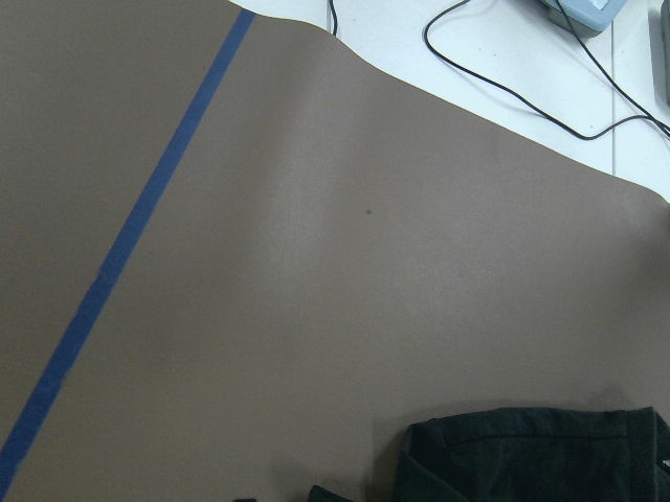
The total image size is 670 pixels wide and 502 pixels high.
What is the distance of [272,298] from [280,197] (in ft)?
0.209

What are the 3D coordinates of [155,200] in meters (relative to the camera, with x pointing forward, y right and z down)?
(0.267, -0.099, -0.029)

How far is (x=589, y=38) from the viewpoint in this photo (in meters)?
0.633

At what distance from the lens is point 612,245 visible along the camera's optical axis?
0.360m

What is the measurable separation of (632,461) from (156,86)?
36.2 cm

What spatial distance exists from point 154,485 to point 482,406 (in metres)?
0.177

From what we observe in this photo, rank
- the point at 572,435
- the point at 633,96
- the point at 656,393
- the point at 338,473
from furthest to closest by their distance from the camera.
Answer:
1. the point at 633,96
2. the point at 656,393
3. the point at 572,435
4. the point at 338,473

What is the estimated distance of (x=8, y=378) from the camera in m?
0.215

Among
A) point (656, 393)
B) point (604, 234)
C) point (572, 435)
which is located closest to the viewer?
point (572, 435)

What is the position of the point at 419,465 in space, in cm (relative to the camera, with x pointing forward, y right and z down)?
(24.2, 4.2, 10.5)

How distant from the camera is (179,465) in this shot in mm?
223

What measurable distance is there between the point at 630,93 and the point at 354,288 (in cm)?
54.8

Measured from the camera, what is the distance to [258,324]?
0.258m

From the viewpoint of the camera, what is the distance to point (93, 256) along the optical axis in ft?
0.807

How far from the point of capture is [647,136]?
59.8cm

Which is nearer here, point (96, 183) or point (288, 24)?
point (96, 183)

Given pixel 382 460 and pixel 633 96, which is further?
pixel 633 96

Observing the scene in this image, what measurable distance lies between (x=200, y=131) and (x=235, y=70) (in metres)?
0.054

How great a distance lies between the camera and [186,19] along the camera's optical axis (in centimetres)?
32.0

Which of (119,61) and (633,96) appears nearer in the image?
(119,61)

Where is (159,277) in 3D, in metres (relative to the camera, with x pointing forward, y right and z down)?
(0.252, -0.091, 0.012)

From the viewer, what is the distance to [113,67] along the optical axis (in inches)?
11.43

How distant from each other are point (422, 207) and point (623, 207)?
0.577ft
